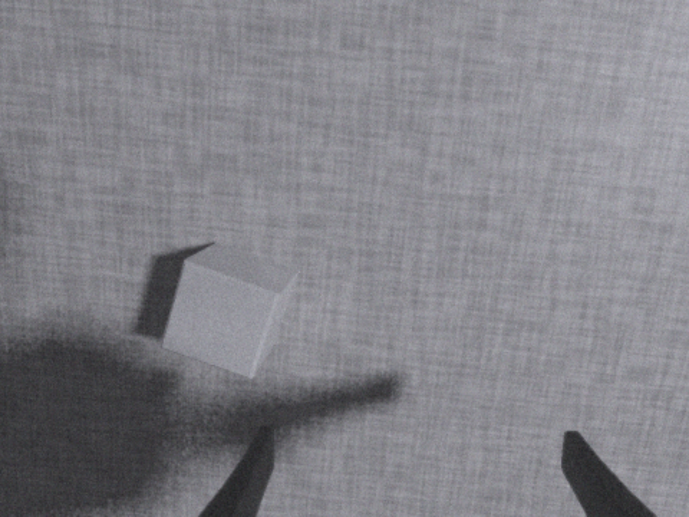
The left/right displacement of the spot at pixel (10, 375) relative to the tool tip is 152 mm to the left.
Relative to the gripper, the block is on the left.
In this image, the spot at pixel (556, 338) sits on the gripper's right.
